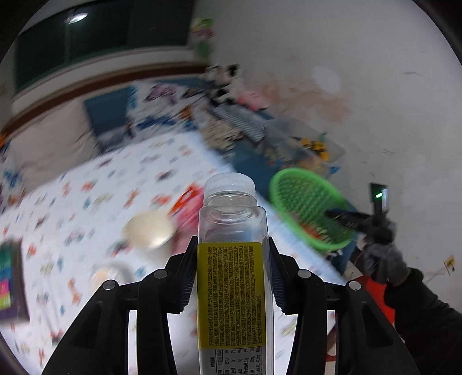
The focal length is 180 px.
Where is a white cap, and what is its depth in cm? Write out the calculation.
Position in the image: (230, 181)
Endpoints: (204, 187), (254, 184)
Size in the image = √((254 - 204)² + (187 - 184)²) = 50 px
True size ≈ 3.6 cm
Distance = focal length · true size / size in the image = 180 · 3.6 / 50 = 13.0 cm
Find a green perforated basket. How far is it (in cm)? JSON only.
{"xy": [299, 193], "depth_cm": 55.8}
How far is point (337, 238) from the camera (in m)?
0.421
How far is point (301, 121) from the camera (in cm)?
101.5
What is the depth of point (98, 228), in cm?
28.4
